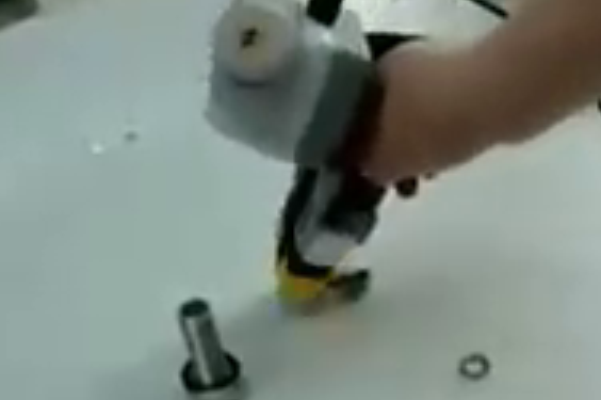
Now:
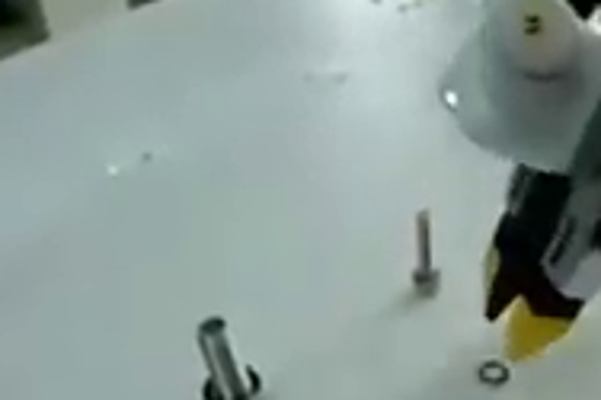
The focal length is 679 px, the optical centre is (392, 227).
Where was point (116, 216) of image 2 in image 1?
[100, 194]
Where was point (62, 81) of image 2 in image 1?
[48, 58]
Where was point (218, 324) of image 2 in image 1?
[201, 307]
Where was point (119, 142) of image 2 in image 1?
[106, 120]
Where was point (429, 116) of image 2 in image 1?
hidden
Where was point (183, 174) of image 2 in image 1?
[169, 154]
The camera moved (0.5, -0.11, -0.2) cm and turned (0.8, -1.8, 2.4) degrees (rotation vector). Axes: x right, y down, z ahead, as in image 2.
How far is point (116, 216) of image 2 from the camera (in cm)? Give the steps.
In image 1: (100, 194)
Lens distortion: too large to triangulate
Depth by eye ≈ 56.5 cm
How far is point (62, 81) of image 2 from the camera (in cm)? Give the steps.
In image 1: (48, 58)
Lens distortion: too large to triangulate
Depth by eye ≈ 86.9 cm
